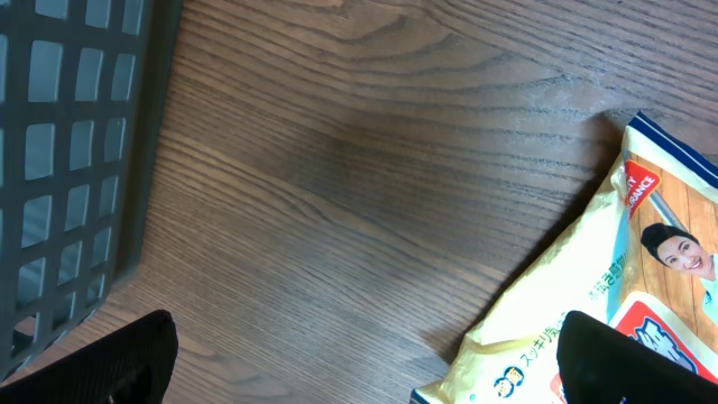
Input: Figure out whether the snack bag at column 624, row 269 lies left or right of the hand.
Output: right
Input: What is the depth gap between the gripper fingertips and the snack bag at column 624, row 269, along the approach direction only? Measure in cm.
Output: 8.1
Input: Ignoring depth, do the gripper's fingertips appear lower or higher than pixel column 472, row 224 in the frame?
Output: lower
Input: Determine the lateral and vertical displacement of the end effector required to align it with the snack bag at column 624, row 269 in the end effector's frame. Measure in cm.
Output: right 13.6 / down 4.0
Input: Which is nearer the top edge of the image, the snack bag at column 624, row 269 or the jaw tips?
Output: the snack bag at column 624, row 269
